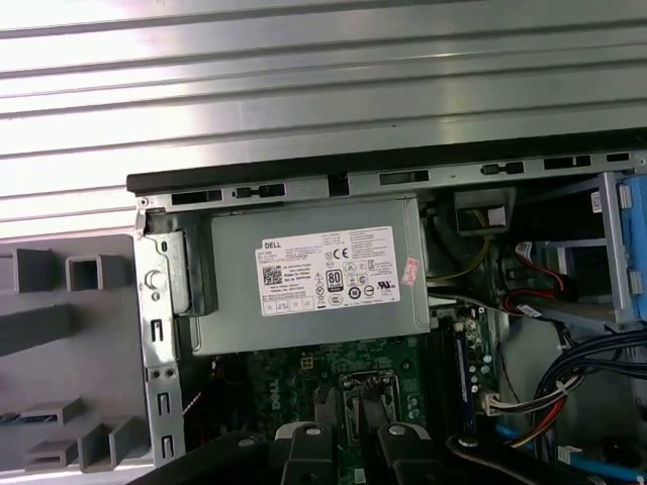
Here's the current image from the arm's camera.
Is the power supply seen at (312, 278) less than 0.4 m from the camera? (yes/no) Yes.
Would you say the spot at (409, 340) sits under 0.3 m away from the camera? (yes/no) No.
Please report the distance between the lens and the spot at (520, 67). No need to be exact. 0.39 m.
